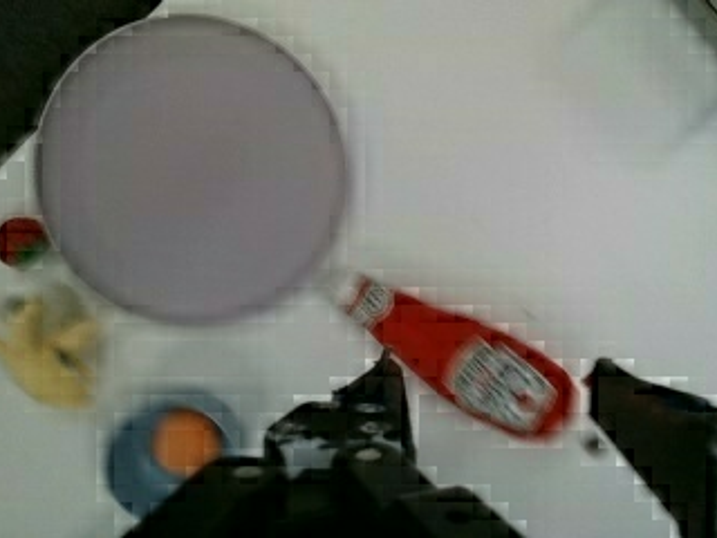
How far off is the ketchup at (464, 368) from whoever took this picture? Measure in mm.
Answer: 501
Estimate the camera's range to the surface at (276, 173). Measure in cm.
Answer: 53.3
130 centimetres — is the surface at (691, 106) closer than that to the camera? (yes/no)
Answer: Yes.
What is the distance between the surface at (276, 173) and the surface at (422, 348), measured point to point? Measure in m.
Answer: 0.174
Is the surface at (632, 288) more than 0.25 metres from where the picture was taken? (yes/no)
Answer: Yes.
